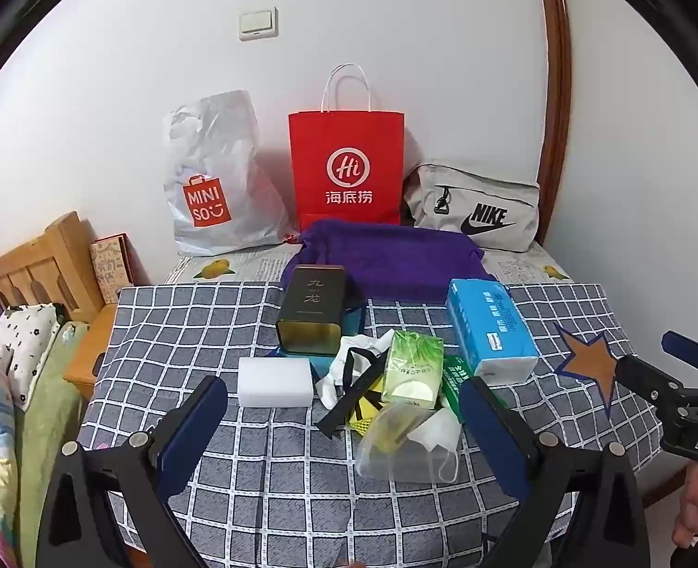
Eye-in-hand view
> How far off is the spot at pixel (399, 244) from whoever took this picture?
Approx. 58 cm.
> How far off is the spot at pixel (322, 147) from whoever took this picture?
Approx. 51 cm.
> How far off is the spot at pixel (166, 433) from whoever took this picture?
Approx. 6 cm.
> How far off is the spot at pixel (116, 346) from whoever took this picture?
Approx. 35 cm.
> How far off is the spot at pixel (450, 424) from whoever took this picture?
Approx. 25 cm.
